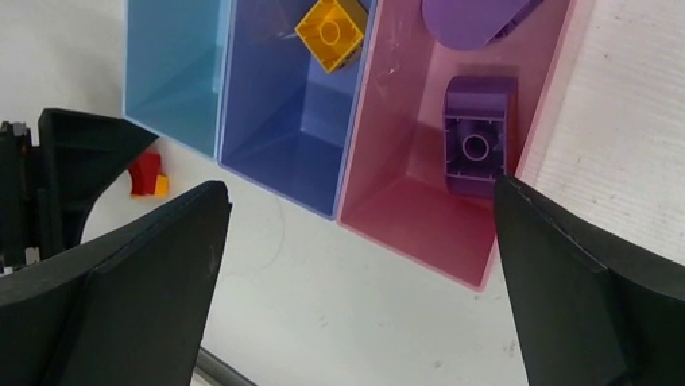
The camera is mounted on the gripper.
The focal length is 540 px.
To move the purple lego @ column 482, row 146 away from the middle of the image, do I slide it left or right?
right
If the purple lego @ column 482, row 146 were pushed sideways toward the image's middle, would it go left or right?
left
